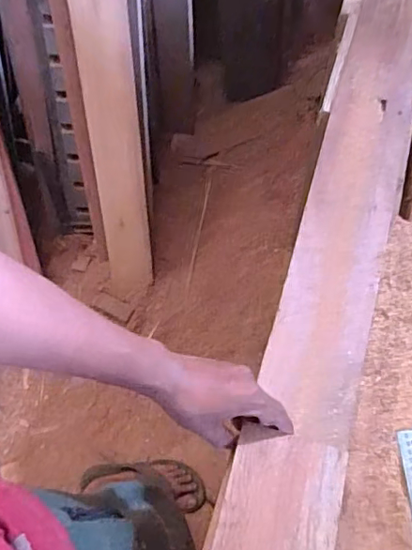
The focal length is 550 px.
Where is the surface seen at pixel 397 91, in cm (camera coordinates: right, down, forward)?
(33.6, -32.3, 95.9)

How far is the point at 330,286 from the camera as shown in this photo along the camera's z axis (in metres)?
0.78

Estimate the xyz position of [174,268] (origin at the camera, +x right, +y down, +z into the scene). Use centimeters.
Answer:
(-9.5, -1.9, 161.0)

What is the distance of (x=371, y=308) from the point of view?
0.76m

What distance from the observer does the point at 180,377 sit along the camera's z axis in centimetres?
49.5

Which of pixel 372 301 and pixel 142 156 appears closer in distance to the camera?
pixel 372 301

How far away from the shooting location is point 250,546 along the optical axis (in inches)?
19.97

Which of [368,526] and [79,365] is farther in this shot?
[368,526]

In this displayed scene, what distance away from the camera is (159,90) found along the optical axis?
1817 mm

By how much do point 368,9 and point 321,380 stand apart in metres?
0.80

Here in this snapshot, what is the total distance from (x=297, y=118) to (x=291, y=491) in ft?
4.30

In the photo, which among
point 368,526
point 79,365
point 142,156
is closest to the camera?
point 79,365

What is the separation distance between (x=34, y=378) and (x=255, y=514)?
3.394ft

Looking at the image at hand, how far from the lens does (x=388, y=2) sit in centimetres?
113.2

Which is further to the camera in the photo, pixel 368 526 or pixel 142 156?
pixel 142 156

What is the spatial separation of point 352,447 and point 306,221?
13.19 inches

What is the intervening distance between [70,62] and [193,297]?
2.300 ft

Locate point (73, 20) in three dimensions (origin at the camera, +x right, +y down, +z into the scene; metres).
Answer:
(-0.282, -0.542, 1.160)

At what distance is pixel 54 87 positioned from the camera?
135.1 cm

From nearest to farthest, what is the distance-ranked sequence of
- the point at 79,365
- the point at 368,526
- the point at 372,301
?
the point at 79,365 → the point at 368,526 → the point at 372,301

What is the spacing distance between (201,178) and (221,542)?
4.341ft

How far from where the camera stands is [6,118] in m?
1.66

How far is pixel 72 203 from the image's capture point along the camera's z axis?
1.59 m
